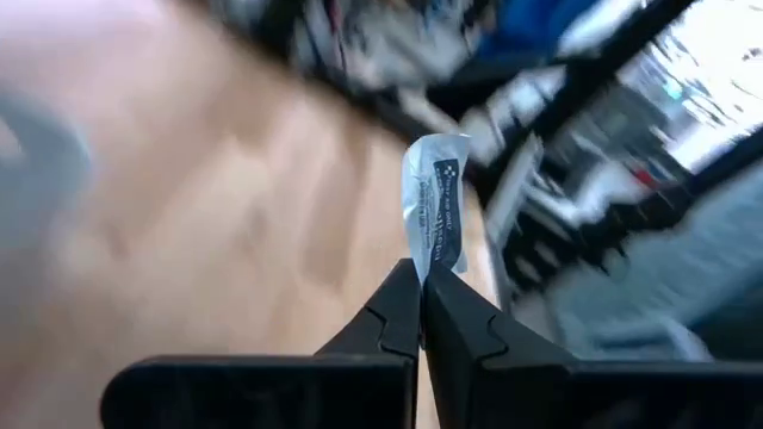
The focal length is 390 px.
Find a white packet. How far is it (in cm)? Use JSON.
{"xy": [435, 155], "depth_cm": 11.0}
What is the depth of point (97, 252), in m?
0.210
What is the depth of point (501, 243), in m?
0.514
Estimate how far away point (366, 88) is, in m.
0.520
